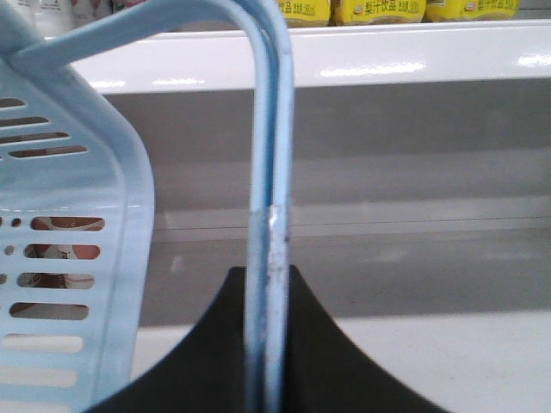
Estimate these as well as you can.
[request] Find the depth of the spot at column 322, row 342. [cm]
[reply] 8 centimeters
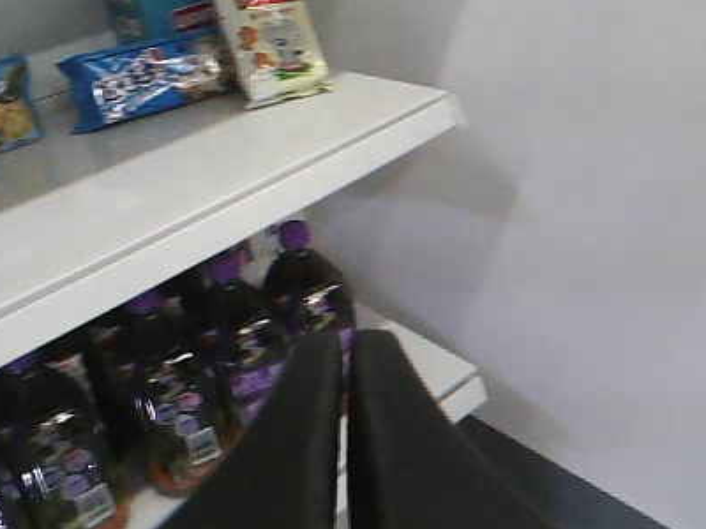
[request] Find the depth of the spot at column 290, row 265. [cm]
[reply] 86 centimeters
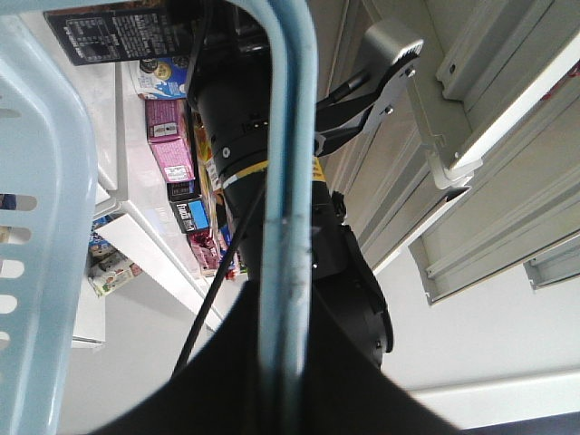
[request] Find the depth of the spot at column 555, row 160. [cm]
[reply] 69 centimeters
